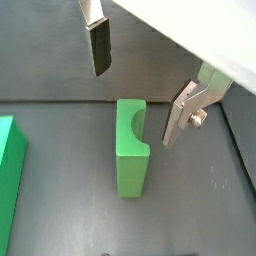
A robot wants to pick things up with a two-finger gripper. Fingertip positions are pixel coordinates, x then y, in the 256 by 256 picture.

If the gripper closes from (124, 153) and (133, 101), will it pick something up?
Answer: No

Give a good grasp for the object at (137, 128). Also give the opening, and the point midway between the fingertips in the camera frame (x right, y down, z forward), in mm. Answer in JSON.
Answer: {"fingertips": [[111, 120], [152, 172]], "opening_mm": 77, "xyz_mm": [7, 16, 200]}

